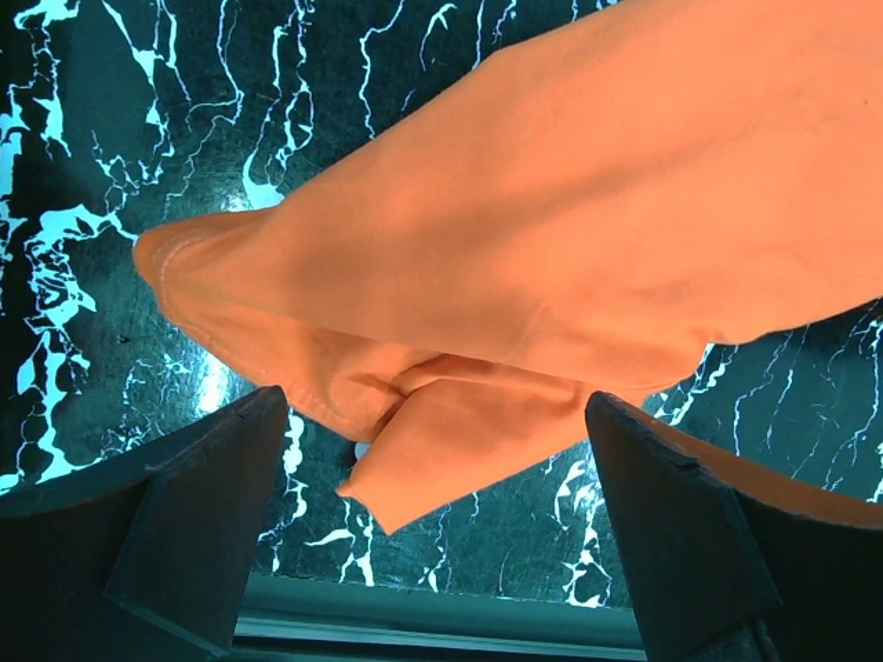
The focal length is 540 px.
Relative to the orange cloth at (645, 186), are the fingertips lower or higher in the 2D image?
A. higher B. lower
B. lower
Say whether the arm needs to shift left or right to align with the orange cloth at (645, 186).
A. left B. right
B. right
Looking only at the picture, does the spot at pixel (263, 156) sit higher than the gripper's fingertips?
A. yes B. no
A. yes
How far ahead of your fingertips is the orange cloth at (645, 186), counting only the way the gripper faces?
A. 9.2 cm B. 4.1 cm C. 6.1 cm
A. 9.2 cm
